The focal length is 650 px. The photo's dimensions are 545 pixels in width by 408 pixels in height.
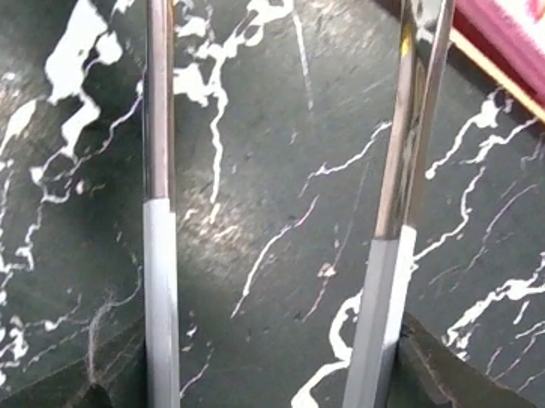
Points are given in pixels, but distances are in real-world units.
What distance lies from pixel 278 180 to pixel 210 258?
0.119 feet

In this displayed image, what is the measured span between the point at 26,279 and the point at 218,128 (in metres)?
0.080

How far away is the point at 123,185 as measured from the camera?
0.213 metres

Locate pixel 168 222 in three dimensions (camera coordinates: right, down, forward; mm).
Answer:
(-19, 4, 121)

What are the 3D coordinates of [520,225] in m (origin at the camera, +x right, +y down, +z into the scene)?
(0.100, 0.009, 0.257)

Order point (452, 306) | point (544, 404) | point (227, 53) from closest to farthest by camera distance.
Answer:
1. point (227, 53)
2. point (452, 306)
3. point (544, 404)

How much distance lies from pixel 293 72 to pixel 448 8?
3.28 inches

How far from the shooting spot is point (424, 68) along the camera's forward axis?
0.133m

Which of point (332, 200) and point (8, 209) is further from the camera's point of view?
point (332, 200)

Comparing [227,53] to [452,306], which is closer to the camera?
[227,53]

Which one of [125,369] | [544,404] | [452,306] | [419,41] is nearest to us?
[125,369]

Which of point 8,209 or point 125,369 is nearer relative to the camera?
point 125,369

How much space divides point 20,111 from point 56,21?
0.028 metres

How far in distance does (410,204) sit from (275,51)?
9.8 centimetres

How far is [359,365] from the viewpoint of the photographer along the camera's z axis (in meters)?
0.122

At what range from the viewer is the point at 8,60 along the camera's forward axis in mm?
192

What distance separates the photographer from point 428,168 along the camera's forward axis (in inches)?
9.35

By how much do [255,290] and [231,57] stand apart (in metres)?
0.084

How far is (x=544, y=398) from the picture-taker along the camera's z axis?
0.979 feet

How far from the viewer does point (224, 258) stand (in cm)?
23.1

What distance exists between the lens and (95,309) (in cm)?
22.6

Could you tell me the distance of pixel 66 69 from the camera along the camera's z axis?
19.6 centimetres

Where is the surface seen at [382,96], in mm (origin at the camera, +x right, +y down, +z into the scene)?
(38, -36, 223)
